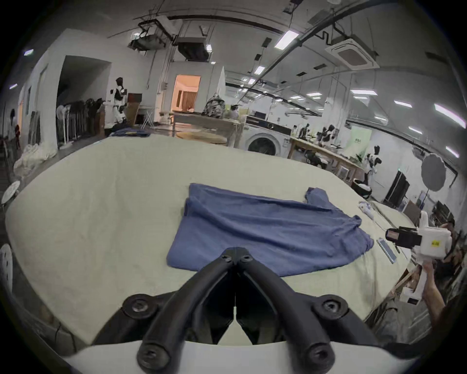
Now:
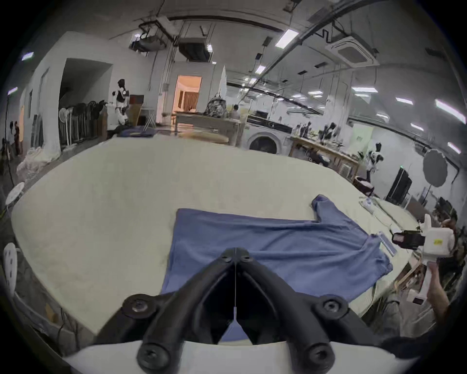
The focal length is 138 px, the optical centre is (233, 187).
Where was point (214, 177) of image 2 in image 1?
[213, 179]
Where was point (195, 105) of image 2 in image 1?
[193, 104]
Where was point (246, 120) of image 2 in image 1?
[245, 120]
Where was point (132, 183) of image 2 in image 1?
[128, 185]
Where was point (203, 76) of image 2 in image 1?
[202, 76]
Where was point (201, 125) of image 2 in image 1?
[199, 124]
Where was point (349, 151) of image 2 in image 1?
[347, 153]
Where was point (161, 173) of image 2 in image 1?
[159, 175]
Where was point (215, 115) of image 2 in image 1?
[214, 115]
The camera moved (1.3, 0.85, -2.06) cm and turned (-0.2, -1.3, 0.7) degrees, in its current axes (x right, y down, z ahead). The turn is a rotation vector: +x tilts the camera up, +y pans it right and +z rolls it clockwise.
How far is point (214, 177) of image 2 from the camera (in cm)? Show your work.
Match in image 1: (213, 179)
Lens distortion: small
With the camera's turn undone = (213, 179) rotated by (0.2, 1.3, -0.7) degrees = (216, 179)
Shift in x = 216 − 214 = 2 px, too small to triangulate
Estimated depth ≈ 53.0 cm
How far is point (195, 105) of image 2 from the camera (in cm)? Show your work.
Match in image 1: (193, 104)
Lens distortion: too large to triangulate
Estimated depth ≈ 548.4 cm
